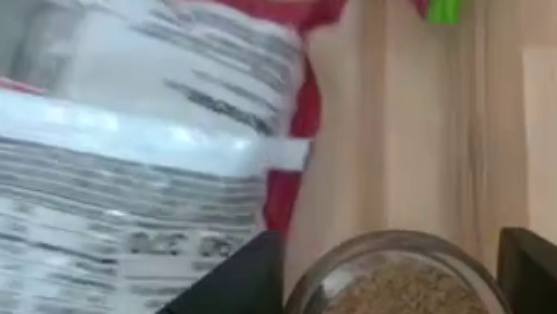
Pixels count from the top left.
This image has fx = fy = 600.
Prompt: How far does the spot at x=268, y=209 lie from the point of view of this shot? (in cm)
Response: 14.2 cm

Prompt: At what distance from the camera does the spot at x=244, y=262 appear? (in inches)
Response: 3.6 in

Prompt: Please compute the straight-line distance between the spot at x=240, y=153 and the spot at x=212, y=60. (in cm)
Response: 2.3 cm

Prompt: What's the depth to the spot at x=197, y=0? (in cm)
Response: 14.6 cm

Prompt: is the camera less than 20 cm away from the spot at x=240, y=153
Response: Yep

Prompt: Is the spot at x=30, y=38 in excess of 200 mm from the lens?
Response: Nope

